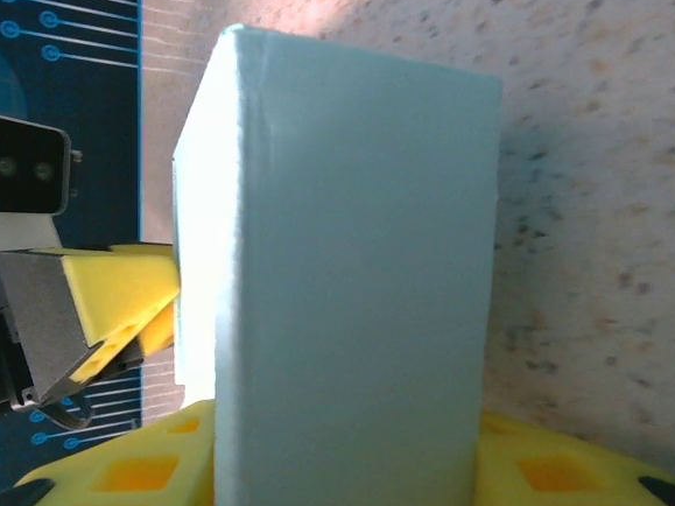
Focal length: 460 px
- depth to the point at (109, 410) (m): 0.68
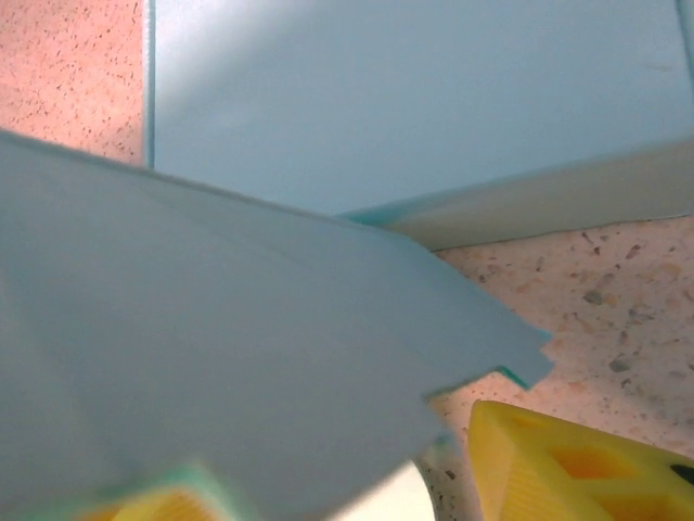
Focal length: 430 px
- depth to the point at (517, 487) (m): 0.07
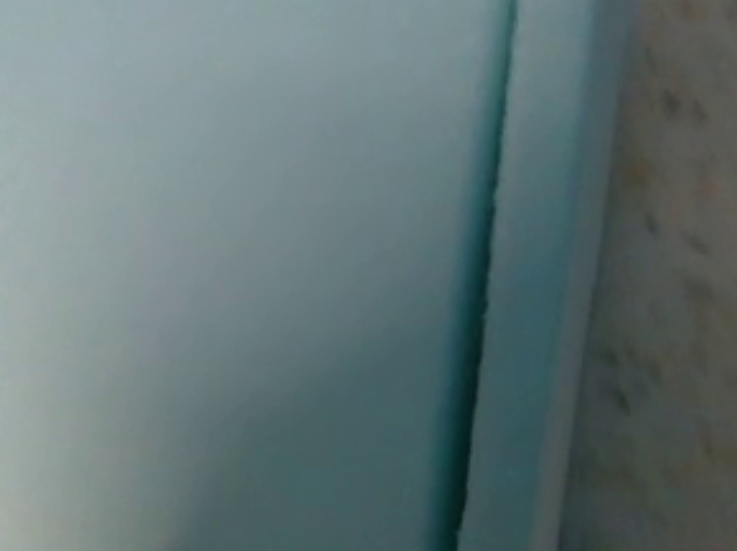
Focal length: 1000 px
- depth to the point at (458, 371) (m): 0.09
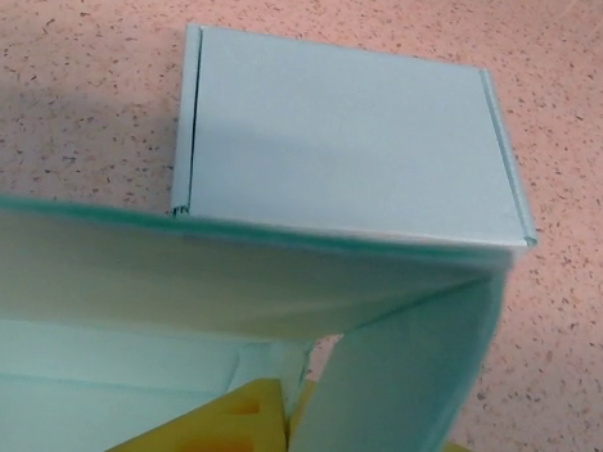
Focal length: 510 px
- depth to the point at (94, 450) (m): 0.18
